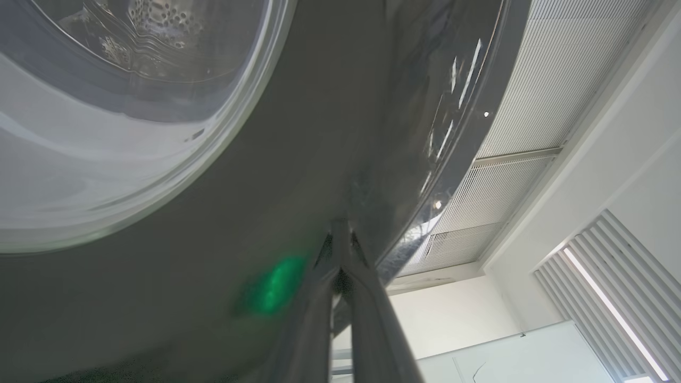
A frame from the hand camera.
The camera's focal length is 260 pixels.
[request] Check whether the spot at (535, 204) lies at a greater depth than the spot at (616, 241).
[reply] Yes
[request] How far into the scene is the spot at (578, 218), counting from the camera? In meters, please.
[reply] 1.92 m.
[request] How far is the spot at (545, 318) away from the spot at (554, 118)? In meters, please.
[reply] About 1.68 m apart.
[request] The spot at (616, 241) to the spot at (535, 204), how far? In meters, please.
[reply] Just about 0.58 m.
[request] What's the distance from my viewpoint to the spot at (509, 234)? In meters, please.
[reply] Its depth is about 2.42 m.
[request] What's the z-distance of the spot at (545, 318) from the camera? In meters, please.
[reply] Roughly 2.16 m.
